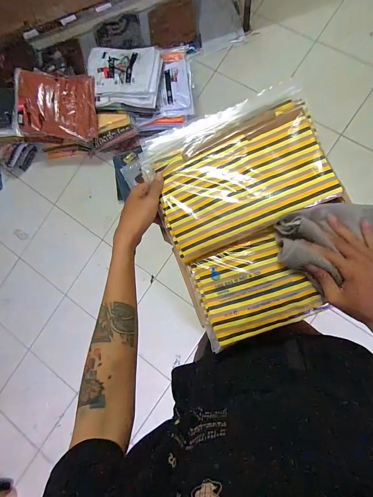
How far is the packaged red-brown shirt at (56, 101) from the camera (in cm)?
131.5
